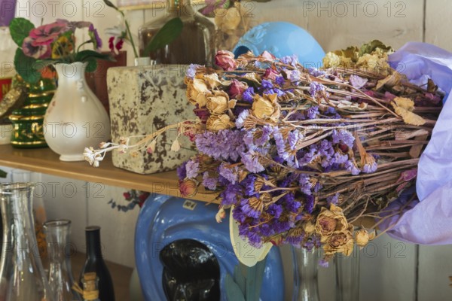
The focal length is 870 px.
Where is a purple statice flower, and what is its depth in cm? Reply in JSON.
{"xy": [221, 144], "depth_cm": 87.3}
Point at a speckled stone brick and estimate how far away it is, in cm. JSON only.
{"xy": [148, 114], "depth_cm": 117.4}
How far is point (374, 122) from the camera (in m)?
0.89
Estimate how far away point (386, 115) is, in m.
0.91
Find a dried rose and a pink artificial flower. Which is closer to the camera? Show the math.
Dried rose: at (330, 222), depth ≈ 86.6 cm
Pink artificial flower: at (47, 33), depth ≈ 132.9 cm
Depths: 86.6 < 132.9
Closer to the camera: dried rose
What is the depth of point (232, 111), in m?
0.88
